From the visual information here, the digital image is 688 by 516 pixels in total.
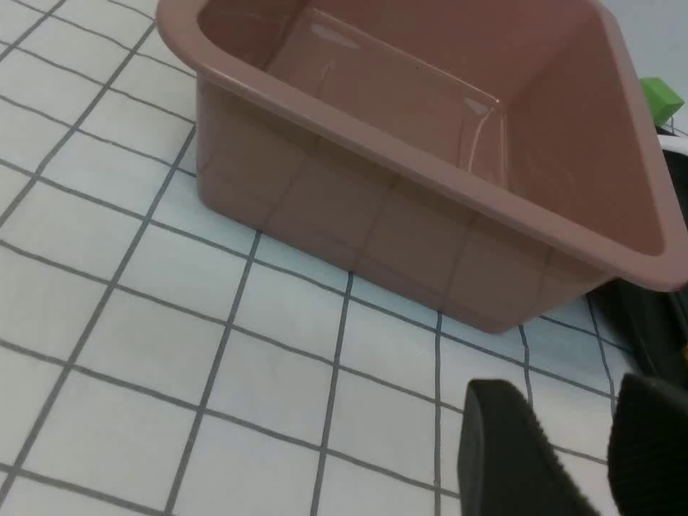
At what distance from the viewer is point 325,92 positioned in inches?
15.79

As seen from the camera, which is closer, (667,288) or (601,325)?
(667,288)

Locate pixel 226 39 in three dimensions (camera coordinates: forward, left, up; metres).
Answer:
(0.278, 0.051, 0.094)

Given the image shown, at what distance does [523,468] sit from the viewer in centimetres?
8.9

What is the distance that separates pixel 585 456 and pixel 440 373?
0.073m

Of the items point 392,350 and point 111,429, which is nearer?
point 111,429

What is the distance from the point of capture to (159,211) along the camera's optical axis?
281 millimetres

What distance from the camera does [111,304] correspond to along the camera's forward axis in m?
0.240

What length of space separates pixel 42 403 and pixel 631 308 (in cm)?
29.2

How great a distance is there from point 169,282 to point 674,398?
0.194m

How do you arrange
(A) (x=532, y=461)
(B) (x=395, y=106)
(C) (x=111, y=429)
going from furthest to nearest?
(B) (x=395, y=106), (C) (x=111, y=429), (A) (x=532, y=461)

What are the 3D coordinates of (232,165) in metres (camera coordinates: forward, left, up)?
(0.259, 0.045, 0.037)

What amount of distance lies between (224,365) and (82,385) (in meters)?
0.052

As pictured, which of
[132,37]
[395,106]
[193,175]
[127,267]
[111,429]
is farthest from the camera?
[395,106]

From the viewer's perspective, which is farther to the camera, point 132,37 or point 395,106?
point 395,106

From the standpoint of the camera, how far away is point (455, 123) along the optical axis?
1.456 ft

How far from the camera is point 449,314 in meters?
0.305

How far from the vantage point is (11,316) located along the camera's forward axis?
0.723ft

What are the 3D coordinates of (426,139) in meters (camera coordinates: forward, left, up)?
(0.414, -0.052, 0.075)

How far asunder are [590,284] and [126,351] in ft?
0.582

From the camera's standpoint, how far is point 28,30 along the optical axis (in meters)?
0.325

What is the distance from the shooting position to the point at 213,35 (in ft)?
0.839

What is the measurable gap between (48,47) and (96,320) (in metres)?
0.168
